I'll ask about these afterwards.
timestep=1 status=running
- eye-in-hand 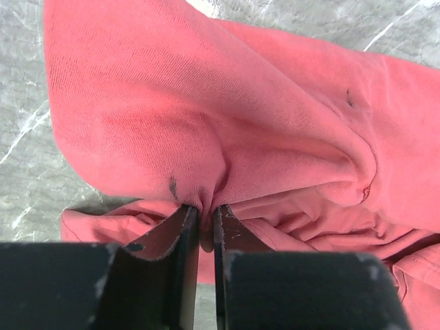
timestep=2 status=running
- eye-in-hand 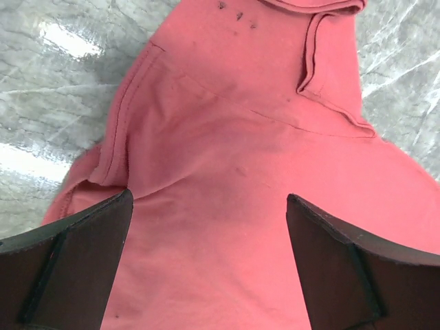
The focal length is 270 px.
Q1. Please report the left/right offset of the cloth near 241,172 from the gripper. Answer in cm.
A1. 2.5 right

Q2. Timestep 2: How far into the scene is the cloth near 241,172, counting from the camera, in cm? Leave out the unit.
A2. 23.5

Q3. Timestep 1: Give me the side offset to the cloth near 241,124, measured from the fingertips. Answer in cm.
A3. 1.8 right

